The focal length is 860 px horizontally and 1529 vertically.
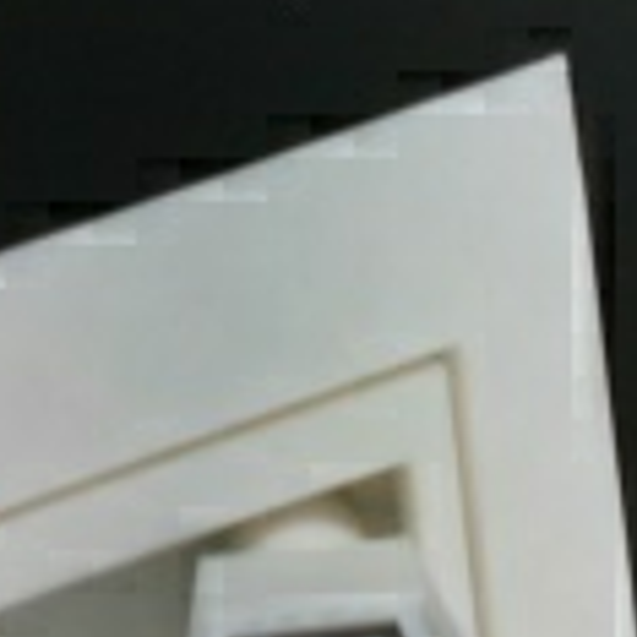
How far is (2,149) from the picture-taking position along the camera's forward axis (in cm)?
14.5

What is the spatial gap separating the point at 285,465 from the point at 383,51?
0.164 ft

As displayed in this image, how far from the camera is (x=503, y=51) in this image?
0.151m

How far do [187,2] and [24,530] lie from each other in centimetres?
5.8

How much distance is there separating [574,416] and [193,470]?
5.4 cm

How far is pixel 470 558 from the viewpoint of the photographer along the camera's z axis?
0.409 ft

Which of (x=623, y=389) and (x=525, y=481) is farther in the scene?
(x=623, y=389)

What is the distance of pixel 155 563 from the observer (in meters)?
0.147

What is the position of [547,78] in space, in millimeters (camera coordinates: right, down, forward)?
(33, -19, 124)

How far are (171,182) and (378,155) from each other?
0.043 metres

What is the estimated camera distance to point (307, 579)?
114 mm

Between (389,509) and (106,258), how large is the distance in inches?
1.80

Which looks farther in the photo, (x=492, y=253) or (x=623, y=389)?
(x=623, y=389)

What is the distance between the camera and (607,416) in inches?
4.95

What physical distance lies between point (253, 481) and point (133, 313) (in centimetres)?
2.2

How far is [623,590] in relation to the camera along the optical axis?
0.126 metres

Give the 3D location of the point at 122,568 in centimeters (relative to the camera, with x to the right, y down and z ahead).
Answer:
(-3.4, 2.4, 14.7)

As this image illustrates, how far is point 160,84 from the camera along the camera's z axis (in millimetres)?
147

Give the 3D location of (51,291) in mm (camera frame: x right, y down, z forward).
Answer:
(-37, -2, 118)

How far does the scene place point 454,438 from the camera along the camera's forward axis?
12.4 cm
